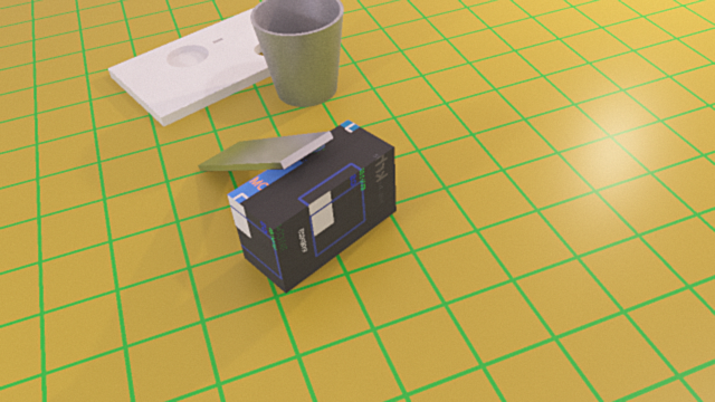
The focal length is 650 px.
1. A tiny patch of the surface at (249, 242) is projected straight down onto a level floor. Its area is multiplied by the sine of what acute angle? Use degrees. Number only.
0
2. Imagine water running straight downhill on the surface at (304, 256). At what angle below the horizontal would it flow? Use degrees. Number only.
90
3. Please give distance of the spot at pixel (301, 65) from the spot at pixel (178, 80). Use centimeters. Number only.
14.6
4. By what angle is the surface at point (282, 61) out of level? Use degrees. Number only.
81
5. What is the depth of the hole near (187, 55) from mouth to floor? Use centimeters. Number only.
0.8
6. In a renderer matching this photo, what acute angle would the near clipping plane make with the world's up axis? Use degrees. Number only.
44
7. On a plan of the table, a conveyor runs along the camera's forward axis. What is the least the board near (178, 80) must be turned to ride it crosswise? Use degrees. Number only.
40
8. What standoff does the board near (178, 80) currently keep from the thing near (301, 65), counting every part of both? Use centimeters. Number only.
1.5
